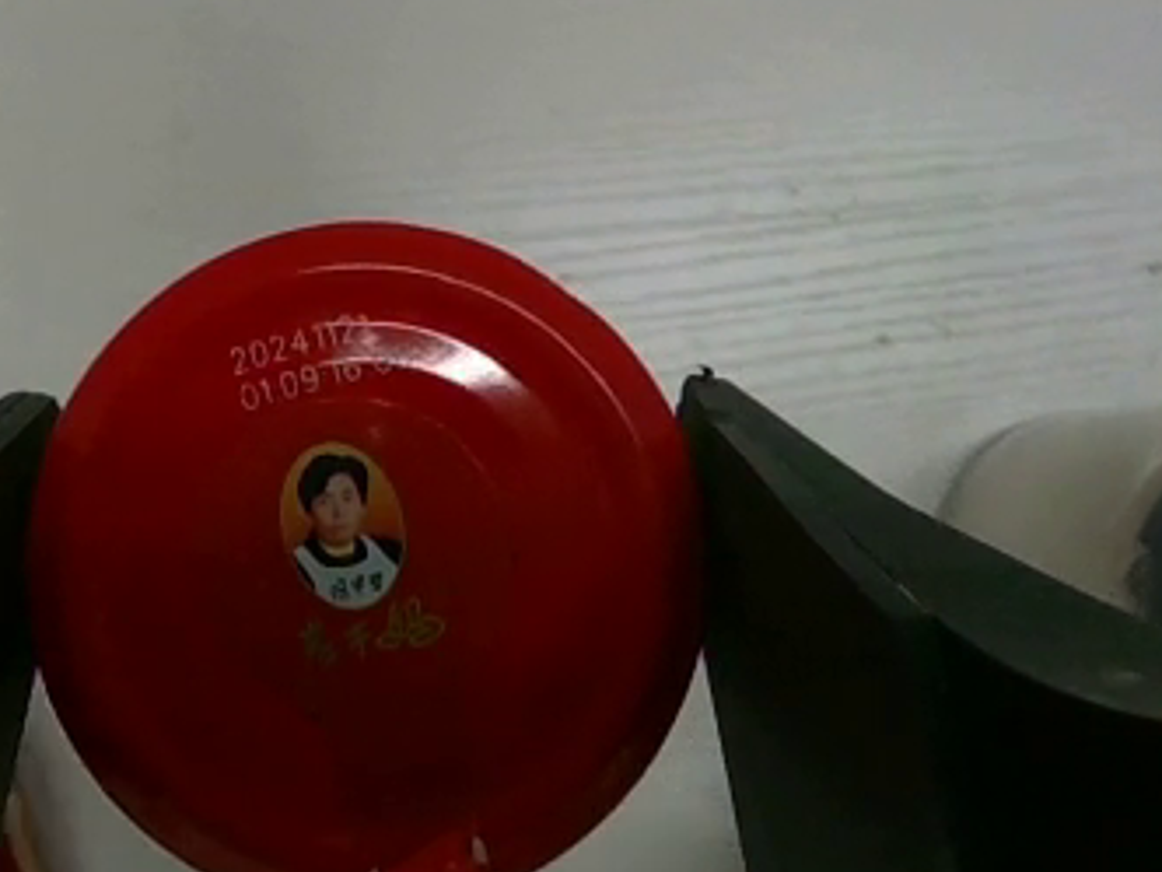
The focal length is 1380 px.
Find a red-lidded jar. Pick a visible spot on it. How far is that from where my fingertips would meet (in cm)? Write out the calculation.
Where the fingertips would meet: pixel (369, 422), depth ≈ 14.9 cm
Red-lidded jar: pixel (365, 530), depth ≈ 12.6 cm
Ahead = object depth - fingertip depth = 12.6 - 14.9 = -2.3 cm
Right of the fingertips ≈ 0.0 cm
Down from the fingertips ≈ 0.7 cm
Straight-line distance = √(ahead² + right² + down²) = √((-2.3)² + 0.0² + 0.7²) = 2.4 cm
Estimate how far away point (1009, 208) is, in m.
0.303
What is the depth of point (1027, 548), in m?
0.242
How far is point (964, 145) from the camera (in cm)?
30.6
